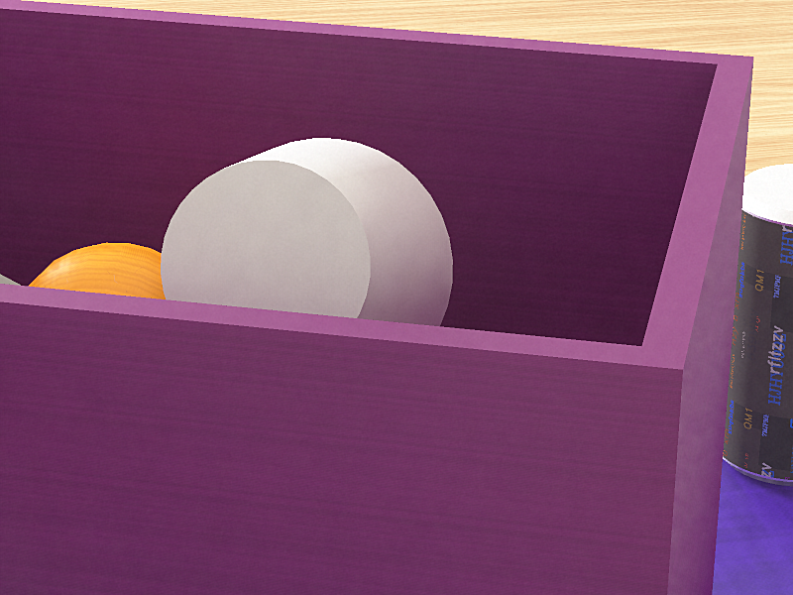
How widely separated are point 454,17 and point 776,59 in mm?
607

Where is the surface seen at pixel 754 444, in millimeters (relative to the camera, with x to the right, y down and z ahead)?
(149, 61, 1029)

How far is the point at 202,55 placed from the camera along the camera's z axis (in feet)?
2.888

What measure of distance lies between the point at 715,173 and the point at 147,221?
0.817 feet

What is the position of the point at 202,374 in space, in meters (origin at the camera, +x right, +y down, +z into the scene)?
(-0.051, 0.020, 0.646)

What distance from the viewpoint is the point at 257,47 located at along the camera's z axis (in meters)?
0.875

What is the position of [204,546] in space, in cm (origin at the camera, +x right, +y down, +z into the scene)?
(-5.2, 6.7, 66.6)

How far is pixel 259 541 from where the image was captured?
662 millimetres

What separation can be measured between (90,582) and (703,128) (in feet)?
0.810

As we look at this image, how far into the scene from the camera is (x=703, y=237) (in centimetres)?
69.9

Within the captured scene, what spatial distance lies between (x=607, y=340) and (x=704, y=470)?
0.120 metres

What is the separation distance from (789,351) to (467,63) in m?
0.223

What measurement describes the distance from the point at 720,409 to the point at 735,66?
11.7 centimetres

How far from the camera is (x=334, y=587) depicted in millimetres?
663

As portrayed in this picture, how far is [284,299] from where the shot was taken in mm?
700

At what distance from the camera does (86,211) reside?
0.914 metres

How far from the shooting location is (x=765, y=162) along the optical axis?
12.784 ft

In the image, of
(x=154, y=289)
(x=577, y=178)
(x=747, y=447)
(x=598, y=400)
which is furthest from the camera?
(x=747, y=447)

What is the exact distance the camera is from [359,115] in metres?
0.877

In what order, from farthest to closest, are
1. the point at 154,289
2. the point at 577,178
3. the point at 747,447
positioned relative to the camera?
1. the point at 747,447
2. the point at 577,178
3. the point at 154,289

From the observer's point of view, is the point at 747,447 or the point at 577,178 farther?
the point at 747,447

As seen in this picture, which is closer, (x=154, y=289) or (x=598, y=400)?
(x=598, y=400)

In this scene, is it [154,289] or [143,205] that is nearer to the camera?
[154,289]
